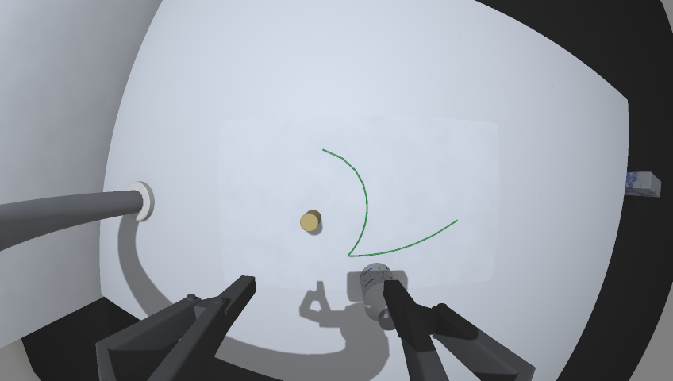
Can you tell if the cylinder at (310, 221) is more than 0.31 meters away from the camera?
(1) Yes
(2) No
(1)

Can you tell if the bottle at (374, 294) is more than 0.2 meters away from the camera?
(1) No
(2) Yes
(2)

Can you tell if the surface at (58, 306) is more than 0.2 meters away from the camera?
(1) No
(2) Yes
(2)

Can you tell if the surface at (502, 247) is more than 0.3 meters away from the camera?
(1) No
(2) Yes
(2)

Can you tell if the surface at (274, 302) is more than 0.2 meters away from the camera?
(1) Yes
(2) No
(1)

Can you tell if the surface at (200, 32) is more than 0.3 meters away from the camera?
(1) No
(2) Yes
(2)

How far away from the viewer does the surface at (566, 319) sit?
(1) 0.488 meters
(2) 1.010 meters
(1)

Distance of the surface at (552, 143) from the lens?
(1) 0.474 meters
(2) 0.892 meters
(1)

